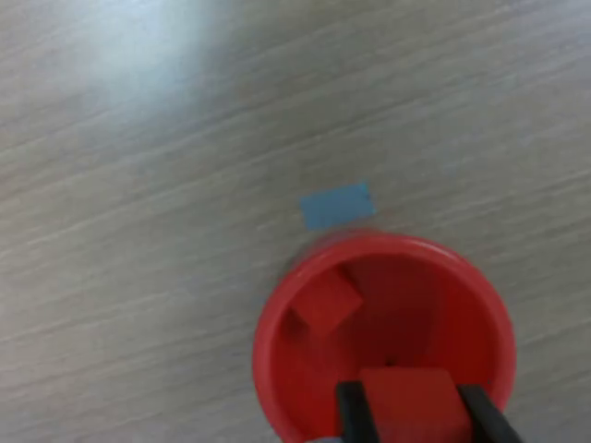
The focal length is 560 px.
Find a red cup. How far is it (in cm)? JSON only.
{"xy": [374, 299], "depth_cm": 27.2}
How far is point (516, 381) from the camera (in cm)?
28.6
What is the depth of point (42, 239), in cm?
27.1
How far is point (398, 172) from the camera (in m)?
0.269
